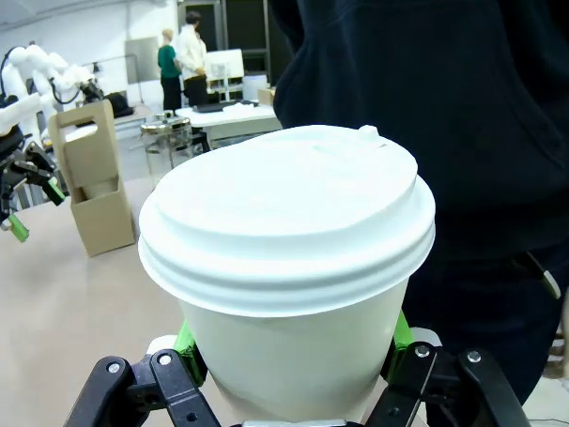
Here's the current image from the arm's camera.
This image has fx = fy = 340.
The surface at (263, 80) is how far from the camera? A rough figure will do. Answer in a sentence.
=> The estimated depth of the surface at (263, 80) from the camera is 433 centimeters.
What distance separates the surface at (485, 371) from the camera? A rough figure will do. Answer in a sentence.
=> In this image, the depth of the surface at (485, 371) is roughly 8 centimeters.
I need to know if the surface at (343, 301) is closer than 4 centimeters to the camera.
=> no
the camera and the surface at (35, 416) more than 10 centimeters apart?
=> yes
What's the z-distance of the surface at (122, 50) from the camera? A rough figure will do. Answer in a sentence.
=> The z-distance from the camera to the surface at (122, 50) is 514 centimeters.
